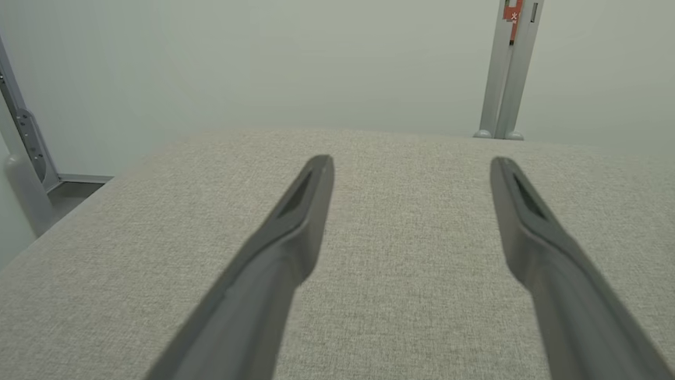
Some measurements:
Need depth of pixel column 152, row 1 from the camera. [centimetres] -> About 72.1 centimetres from the camera.
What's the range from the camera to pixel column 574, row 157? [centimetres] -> About 40.5 centimetres.
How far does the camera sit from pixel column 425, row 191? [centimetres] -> About 35.1 centimetres.
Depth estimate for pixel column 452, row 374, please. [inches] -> The camera is 8.4 inches from pixel column 452, row 374.
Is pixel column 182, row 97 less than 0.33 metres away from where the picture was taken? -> no
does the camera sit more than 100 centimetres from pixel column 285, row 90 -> no
